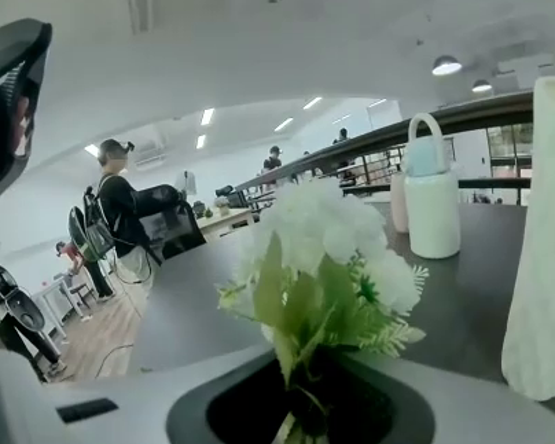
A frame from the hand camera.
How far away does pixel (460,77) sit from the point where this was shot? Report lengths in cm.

The depth of pixel (460,77) is 407.1 cm.

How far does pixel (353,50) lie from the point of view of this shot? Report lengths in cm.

The camera sees pixel (353,50) at a depth of 324.2 cm.

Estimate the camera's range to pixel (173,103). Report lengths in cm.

From the lens, pixel (173,103) is about 254.6 cm away.

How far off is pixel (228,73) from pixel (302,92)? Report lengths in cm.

Going straight from pixel (302,92) to pixel (228,73) covers 123.1 cm.

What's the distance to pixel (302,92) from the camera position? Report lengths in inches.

Along the camera's viewing axis, pixel (302,92) is 126.3 in out.

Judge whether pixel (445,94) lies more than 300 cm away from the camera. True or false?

True

